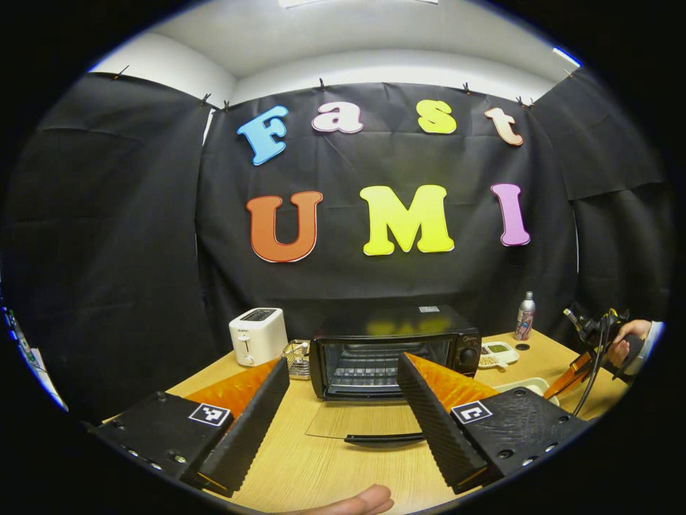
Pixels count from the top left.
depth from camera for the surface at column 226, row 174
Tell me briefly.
I'd say 818 mm.

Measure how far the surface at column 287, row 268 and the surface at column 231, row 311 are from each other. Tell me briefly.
Just about 331 mm.

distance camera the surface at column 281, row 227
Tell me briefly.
Looks like 818 mm.

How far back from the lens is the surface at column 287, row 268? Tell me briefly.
It's about 807 mm away.

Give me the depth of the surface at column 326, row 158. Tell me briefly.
It's roughly 812 mm from the lens.

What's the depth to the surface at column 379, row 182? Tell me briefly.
Its depth is about 805 mm.

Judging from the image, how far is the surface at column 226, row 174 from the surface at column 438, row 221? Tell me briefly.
I get 872 mm.

